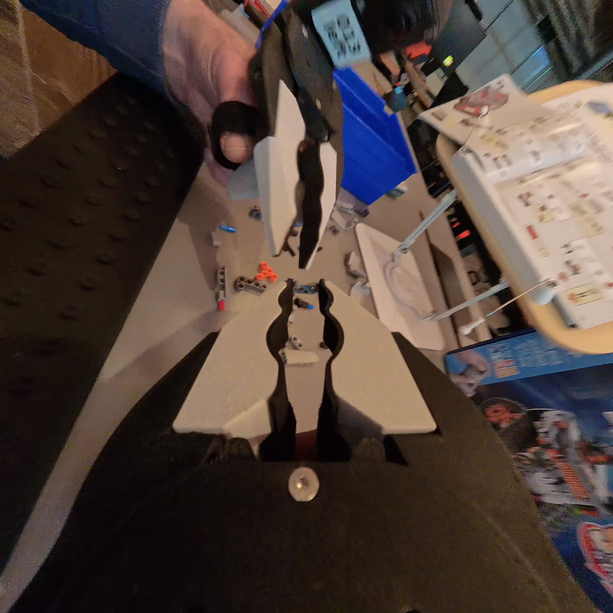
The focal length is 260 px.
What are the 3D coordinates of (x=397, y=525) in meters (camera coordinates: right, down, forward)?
(0.016, 0.038, 0.044)

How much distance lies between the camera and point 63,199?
0.174 metres

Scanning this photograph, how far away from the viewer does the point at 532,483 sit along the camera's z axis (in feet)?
0.922

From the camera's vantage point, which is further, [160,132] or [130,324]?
[160,132]

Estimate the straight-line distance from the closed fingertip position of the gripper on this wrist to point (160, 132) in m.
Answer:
0.231

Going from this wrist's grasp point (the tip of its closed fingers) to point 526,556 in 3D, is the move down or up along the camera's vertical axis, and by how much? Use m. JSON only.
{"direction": "down", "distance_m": 0.057}

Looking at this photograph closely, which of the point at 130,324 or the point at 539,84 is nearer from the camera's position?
the point at 130,324

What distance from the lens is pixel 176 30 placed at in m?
0.189

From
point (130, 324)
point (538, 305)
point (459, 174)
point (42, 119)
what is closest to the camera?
point (130, 324)

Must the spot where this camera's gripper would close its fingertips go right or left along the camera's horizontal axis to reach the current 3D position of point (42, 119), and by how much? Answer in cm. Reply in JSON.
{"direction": "left", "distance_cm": 64.1}

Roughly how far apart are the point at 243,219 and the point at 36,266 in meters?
0.185

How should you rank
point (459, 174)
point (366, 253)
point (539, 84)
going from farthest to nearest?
point (539, 84), point (366, 253), point (459, 174)

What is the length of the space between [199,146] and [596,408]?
1.659 ft

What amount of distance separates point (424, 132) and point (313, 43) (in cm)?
283.9

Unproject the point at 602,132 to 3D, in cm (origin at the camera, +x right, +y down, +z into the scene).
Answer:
(36.4, -21.5, 31.6)

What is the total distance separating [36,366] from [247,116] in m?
0.186

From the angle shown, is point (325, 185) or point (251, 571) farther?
point (325, 185)

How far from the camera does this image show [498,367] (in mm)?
358

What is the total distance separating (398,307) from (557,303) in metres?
0.183

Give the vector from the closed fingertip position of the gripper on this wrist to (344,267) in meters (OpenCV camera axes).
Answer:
(0.055, -0.042, 0.222)

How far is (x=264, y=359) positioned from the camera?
82mm

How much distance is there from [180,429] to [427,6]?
0.232 m

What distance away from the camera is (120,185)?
0.203 metres

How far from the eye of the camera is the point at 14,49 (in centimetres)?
104.0

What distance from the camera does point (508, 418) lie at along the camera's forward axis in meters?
0.324

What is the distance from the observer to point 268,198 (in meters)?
0.149

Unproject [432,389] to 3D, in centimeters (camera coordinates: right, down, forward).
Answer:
(3.6, 2.4, 7.3)
